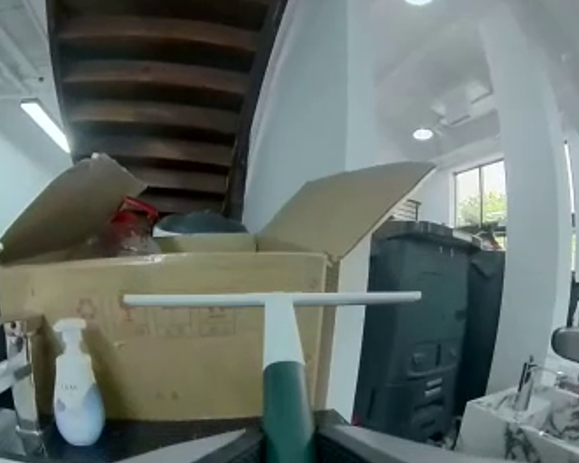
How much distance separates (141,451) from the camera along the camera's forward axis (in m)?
0.232

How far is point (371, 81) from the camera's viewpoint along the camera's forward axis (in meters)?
0.815

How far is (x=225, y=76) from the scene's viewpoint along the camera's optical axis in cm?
159.9

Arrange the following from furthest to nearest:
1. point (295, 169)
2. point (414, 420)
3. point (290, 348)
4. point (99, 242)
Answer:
point (295, 169) > point (414, 420) > point (99, 242) > point (290, 348)

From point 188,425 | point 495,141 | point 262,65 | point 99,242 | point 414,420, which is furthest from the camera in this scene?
point 495,141

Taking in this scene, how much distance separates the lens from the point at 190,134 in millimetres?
1862

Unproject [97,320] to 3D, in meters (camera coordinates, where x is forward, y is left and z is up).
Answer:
(0.294, 0.261, -0.106)

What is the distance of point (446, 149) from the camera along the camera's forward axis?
220.69 inches

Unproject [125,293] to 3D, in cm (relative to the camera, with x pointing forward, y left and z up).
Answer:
(30.5, 21.5, -7.2)

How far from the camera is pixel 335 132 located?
82.1 cm

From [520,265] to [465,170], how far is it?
6.071m

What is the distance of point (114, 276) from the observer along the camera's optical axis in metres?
0.304

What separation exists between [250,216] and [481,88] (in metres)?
5.117

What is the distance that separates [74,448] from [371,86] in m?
1.083

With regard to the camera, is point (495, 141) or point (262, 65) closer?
point (262, 65)

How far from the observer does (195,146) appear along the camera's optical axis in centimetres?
193.1

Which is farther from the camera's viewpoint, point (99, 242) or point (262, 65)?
point (262, 65)

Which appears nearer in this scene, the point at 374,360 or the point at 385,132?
the point at 374,360

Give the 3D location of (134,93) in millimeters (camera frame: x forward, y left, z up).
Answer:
(1560, 970, 938)

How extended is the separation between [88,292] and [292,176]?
3.249ft

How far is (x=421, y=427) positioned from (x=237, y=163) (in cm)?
201.8

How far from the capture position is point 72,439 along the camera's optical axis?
20.6cm

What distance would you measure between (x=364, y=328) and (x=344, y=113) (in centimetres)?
70.8
